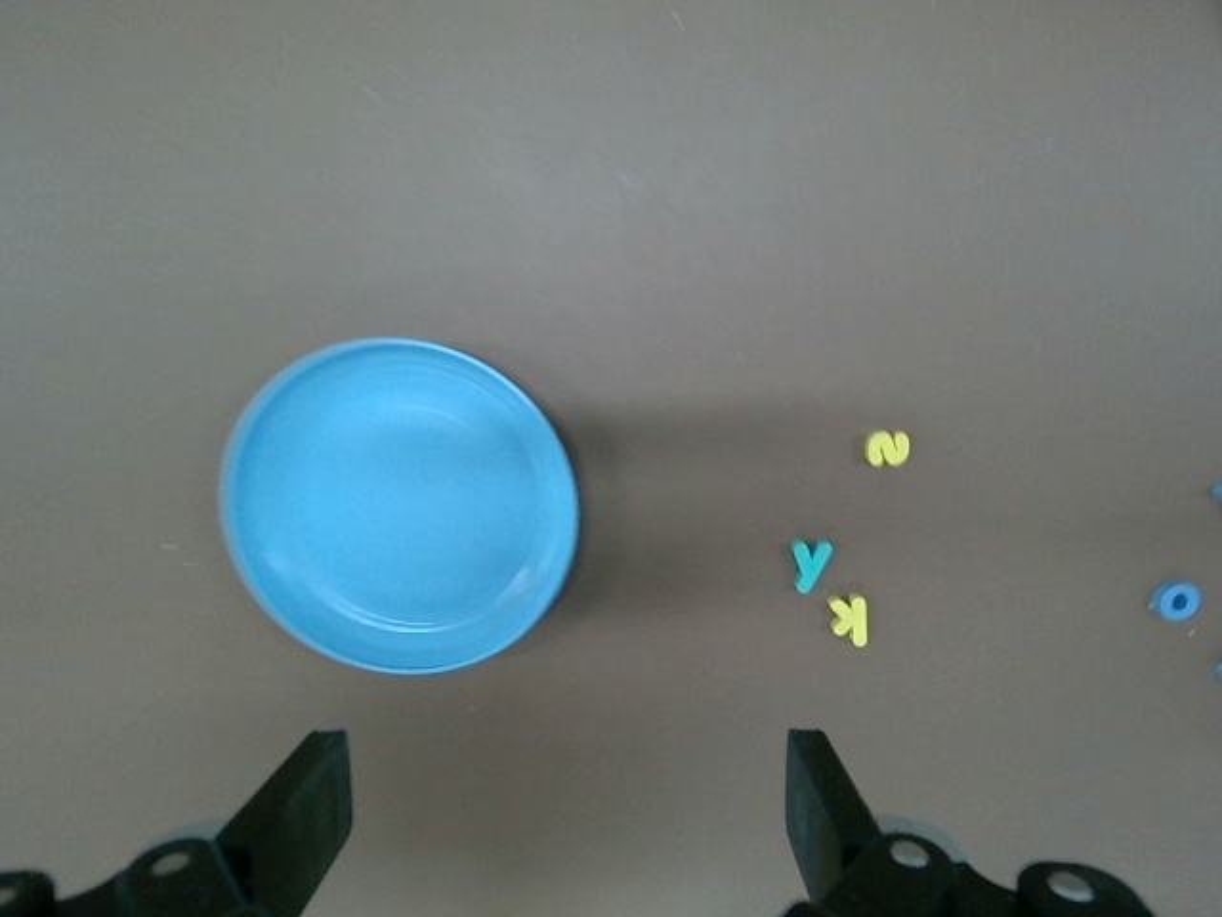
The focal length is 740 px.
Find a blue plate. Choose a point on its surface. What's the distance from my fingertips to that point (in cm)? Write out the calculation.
Where the fingertips would meet: at (570, 746), depth ≈ 16.4 cm
Blue plate: at (401, 488), depth ≈ 43.5 cm
Forward = object depth − fingertip depth = 43.5 − 16.4 = 27.1 cm
Right of the fingertips ≈ -11.6 cm
Down from the fingertips ≈ -5.0 cm
Total distance = √(forward² + right² + down²) = √(27.1² + (-11.6)² + (-5.0)²) = 29.9 cm
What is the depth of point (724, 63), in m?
0.392
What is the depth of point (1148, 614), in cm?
47.0
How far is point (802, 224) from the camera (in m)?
0.411
